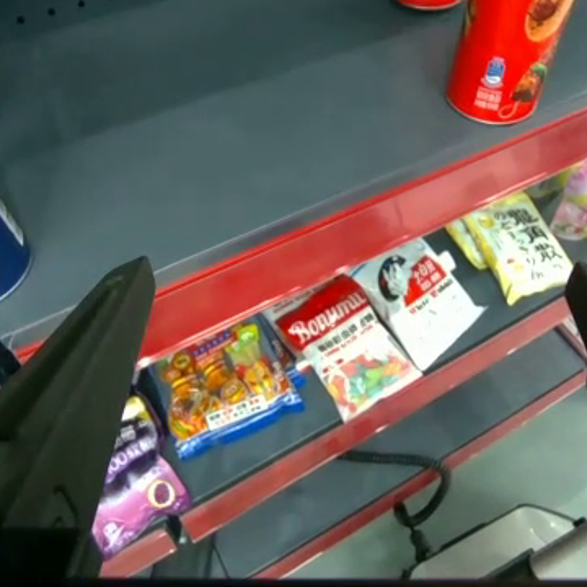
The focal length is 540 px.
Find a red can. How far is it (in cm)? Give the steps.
Pixel: (511, 30)
Edges: (459, 44), (546, 66)
Size in the image = √((546 - 459)² + (66 - 44)²) = 90 px
True size ≈ 5.9 cm
Distance from the camera = focal length × true size / size in the image = 540 × 5.9 / 90 = 35.4 cm
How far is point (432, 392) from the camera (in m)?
0.765
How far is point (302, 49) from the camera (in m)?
0.436
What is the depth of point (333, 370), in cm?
70.7
